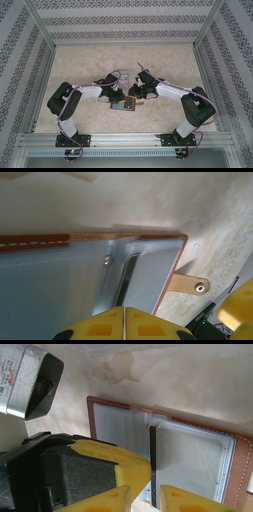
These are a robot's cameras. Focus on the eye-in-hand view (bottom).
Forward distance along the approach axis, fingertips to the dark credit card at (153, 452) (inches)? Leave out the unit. 2.2
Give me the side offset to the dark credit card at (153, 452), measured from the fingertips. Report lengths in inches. 0.3 right
